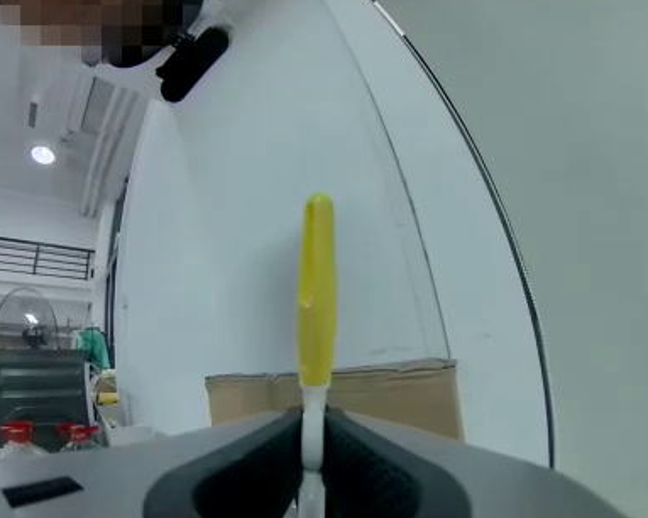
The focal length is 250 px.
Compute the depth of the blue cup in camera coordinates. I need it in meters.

not visible

